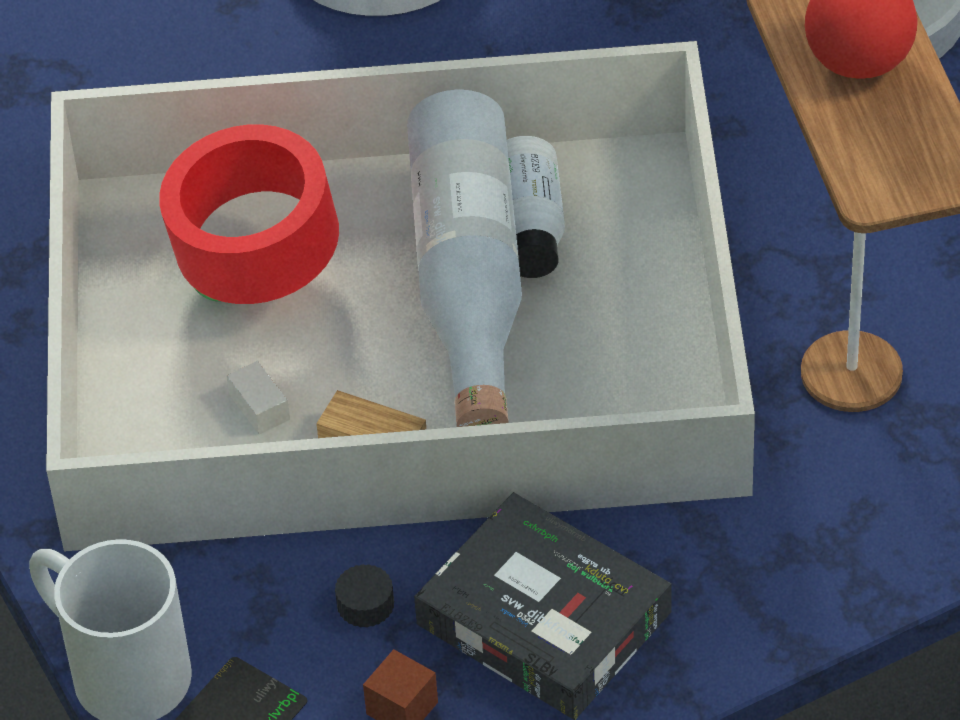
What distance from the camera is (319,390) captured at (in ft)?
6.93

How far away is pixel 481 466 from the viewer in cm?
201.4

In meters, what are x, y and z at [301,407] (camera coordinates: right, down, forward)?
(-0.106, 0.028, 2.105)

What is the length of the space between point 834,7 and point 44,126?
0.60 metres

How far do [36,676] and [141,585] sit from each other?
0.94m

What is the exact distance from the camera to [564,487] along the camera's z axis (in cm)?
203.3

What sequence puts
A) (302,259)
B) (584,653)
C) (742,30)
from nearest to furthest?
1. (584,653)
2. (302,259)
3. (742,30)

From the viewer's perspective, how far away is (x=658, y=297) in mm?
2149

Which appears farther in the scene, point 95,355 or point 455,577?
point 95,355

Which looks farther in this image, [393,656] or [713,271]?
[713,271]

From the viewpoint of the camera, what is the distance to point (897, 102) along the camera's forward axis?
6.270 ft

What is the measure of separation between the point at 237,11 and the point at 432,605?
0.53m

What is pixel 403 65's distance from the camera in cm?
218.6

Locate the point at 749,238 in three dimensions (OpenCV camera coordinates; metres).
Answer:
(0.166, -0.075, 2.182)

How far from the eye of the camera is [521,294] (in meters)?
2.09

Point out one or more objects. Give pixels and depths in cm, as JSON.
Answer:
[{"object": "cube", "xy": [400, 690], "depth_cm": 193.8}]

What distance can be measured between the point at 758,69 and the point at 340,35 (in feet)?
0.90

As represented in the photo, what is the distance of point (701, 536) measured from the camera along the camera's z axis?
80.08 inches
